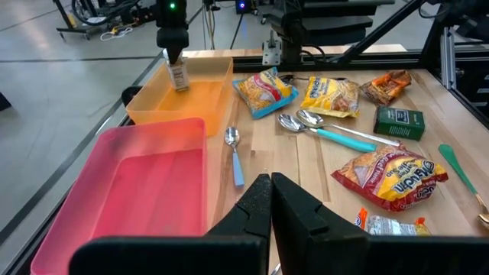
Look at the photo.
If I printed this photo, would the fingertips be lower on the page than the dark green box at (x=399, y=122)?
Yes.
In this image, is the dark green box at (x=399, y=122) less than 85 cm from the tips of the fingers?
Yes.
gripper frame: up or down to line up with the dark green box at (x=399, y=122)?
In the end effector's frame, the vertical direction toward the dark green box at (x=399, y=122) is down.
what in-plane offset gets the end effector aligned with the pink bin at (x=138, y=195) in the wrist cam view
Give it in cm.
Roughly 19.2 cm to the left and 17.2 cm down.
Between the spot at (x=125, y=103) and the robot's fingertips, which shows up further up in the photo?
The spot at (x=125, y=103) is further up in the photo.
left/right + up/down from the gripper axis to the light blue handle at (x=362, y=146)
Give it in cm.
The in-plane displacement from the gripper axis to the light blue handle at (x=362, y=146) amounts to 19.5 cm to the right and 10.6 cm down.
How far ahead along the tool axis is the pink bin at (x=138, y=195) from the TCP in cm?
The pink bin at (x=138, y=195): 25.9 cm.
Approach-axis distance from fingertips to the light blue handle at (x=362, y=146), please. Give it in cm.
Approx. 31.4 cm.
